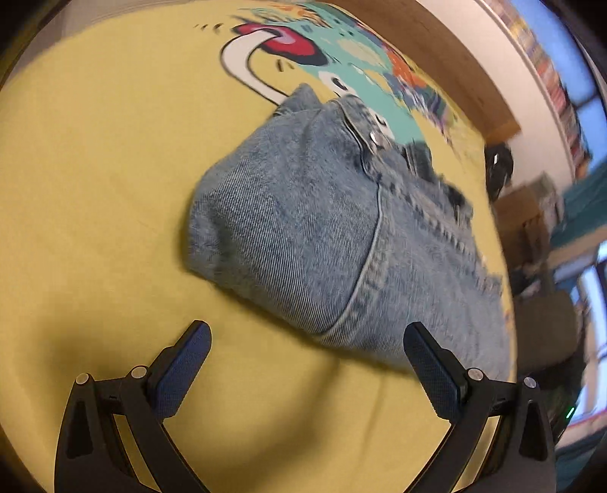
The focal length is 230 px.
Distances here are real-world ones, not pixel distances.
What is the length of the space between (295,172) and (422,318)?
133 millimetres

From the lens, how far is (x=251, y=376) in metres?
0.12

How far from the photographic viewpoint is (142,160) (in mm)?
119

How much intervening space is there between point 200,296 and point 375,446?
0.18 m

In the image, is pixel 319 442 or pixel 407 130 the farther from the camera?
pixel 407 130

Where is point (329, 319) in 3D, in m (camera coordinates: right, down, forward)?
(0.013, 0.034, 0.118)

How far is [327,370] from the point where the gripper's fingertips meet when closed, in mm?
46

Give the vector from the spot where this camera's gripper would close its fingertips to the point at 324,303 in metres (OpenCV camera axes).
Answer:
(0.010, -0.010, -0.015)

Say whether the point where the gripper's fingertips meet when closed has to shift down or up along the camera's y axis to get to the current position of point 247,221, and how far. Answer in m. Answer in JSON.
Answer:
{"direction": "up", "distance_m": 0.050}

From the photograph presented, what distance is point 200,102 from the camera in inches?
6.24

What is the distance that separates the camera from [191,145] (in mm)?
142

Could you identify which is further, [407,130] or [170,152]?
[407,130]

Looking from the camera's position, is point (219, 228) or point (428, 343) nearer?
point (428, 343)

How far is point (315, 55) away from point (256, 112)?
0.30 metres

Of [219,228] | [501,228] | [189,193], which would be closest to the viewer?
[219,228]

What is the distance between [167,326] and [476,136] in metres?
1.64

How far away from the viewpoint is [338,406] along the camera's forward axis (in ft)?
0.44

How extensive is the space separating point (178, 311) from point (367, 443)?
168 mm

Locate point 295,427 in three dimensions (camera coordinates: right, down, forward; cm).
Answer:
(-0.6, 10.7, 11.4)

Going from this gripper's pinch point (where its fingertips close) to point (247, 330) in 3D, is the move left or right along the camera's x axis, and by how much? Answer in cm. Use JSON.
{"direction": "left", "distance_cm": 3.2}

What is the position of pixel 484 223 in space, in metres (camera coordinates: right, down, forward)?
(0.596, -0.102, 0.602)

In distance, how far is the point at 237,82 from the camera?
7.56 inches

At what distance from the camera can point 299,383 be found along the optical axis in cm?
12.7

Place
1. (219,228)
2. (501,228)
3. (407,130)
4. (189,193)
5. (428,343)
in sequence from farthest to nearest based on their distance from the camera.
(501,228) → (407,130) → (189,193) → (219,228) → (428,343)

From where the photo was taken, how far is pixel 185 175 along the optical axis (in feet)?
0.44

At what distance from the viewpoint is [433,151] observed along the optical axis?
19.45 inches

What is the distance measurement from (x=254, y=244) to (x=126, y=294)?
0.07 metres
